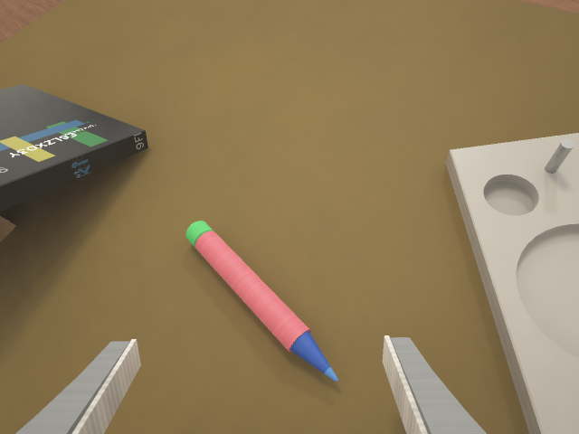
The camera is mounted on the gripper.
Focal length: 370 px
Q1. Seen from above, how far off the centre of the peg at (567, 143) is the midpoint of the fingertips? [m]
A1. 0.129 meters

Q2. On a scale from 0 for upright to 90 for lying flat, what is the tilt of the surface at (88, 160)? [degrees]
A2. 0 degrees

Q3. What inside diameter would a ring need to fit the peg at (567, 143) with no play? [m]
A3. 0.004 meters

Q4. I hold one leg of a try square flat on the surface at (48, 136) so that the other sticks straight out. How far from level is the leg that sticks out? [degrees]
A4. 63 degrees

